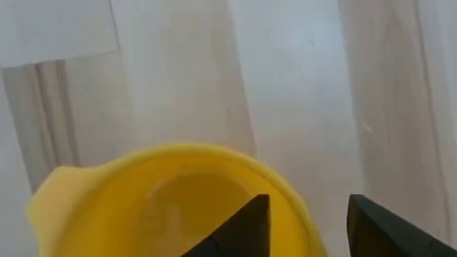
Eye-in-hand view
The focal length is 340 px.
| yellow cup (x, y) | [174, 222] |
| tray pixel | No tray visible. |
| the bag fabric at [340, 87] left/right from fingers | Not found. |
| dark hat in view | No. |
